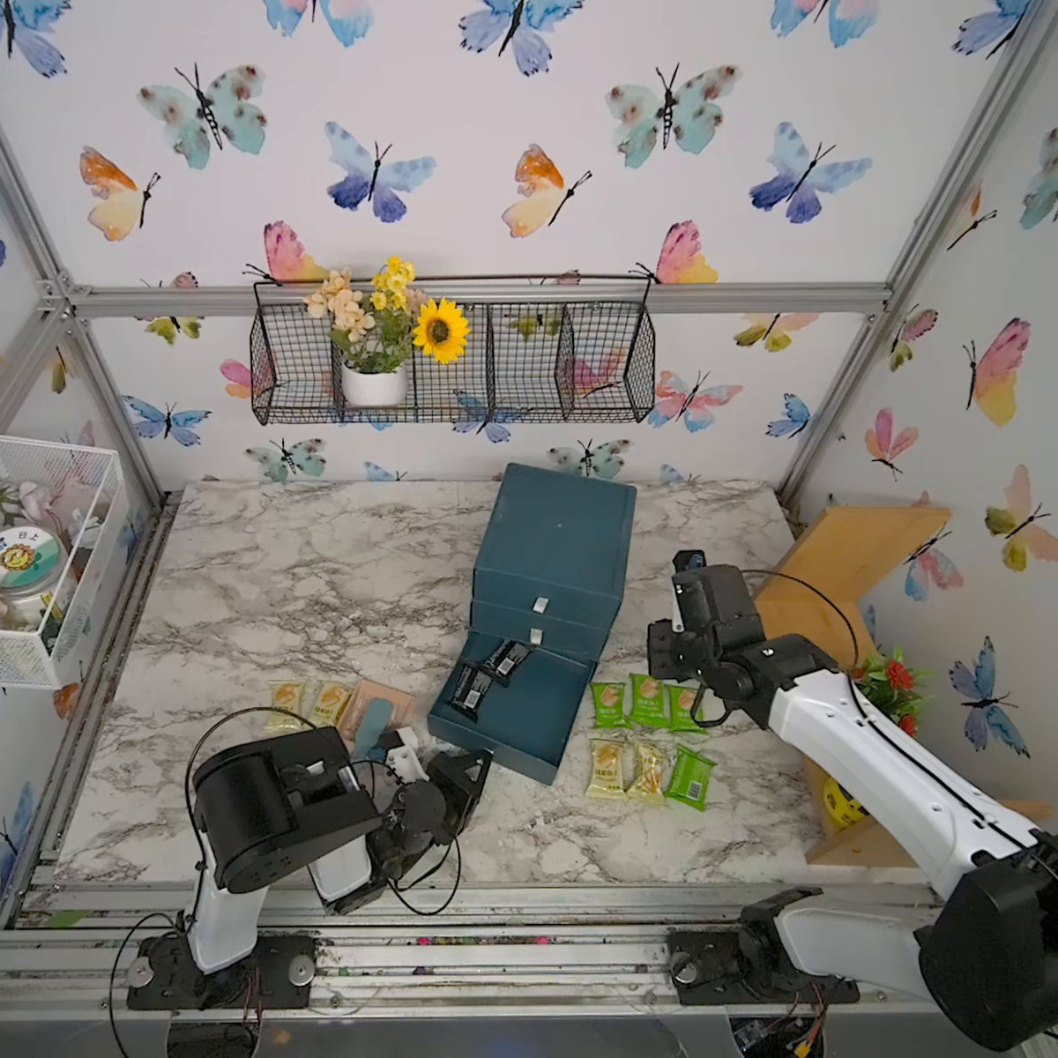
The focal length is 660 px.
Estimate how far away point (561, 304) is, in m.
0.942
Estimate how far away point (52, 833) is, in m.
0.877
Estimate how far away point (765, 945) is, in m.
0.659
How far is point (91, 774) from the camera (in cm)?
90.3
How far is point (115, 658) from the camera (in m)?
1.046
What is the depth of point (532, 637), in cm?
90.3
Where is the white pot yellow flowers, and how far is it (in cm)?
(382, 320), 86.9 cm
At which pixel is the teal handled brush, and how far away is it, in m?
(376, 722), 0.934 m
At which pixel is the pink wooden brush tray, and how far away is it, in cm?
(369, 710), 95.1 cm
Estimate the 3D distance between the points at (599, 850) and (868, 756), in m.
0.425
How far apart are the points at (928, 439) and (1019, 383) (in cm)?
17.6
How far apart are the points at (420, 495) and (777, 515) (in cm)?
64.2
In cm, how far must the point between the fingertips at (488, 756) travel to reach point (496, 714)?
7.8
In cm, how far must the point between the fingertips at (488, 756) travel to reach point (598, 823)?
16.4
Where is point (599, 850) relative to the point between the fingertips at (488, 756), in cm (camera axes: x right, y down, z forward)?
13.7, 10.6, -4.6
